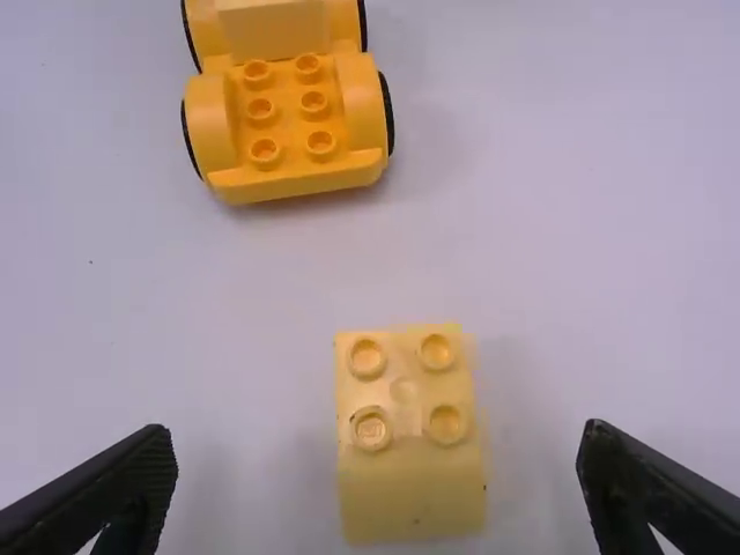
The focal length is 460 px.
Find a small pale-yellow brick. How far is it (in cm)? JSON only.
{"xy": [411, 434], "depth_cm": 9.6}
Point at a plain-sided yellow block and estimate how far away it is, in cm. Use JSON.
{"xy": [274, 26], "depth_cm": 13.6}
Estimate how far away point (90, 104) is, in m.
0.17
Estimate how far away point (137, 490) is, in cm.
8.1
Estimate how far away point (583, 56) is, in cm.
17.8
